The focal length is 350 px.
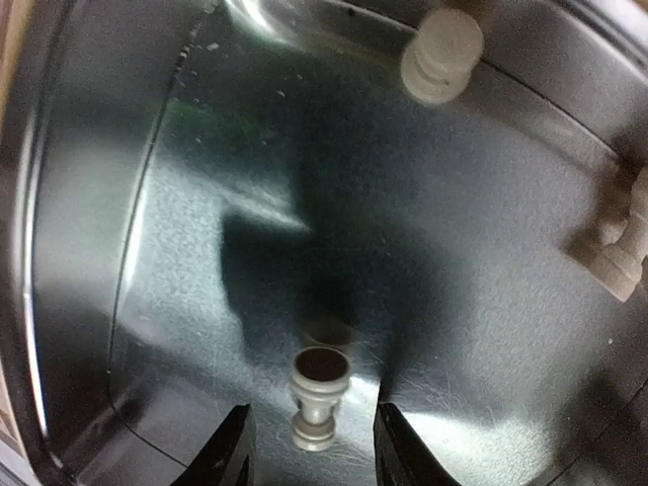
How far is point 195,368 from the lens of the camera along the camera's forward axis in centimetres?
11.3

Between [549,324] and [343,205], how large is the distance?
68 millimetres

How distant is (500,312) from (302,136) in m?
0.07

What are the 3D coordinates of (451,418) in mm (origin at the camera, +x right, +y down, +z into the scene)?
(43, 57, 97)

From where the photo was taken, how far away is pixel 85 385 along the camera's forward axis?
10.3 centimetres

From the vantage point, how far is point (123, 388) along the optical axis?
0.12 meters

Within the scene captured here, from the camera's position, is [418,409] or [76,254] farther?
[418,409]

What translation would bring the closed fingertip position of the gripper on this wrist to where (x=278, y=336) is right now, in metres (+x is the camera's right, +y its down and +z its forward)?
(-0.011, -0.024, 0.008)

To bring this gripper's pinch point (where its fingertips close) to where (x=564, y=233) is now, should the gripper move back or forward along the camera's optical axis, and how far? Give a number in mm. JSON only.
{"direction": "back", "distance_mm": 17}

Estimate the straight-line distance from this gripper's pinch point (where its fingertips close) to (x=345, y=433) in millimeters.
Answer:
21

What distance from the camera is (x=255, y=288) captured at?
98 millimetres

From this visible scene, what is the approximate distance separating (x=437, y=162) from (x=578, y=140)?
1.59 inches

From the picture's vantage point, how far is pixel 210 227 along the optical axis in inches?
3.80

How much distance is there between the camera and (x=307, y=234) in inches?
3.58

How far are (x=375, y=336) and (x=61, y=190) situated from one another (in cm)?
8.9

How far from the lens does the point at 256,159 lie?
89mm

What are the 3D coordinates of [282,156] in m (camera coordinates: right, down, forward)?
(-0.009, -0.022, 0.087)

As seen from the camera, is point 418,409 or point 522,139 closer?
point 522,139

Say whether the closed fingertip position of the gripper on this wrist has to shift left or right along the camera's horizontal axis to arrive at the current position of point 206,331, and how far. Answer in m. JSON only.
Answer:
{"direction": "left", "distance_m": 0.035}

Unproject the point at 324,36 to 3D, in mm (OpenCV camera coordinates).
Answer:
(2, -52, 77)

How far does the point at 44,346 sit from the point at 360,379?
94 millimetres

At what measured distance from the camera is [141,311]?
11.1 cm

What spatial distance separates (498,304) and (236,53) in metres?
0.10

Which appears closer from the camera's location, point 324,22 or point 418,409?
point 324,22

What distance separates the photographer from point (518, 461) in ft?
0.32
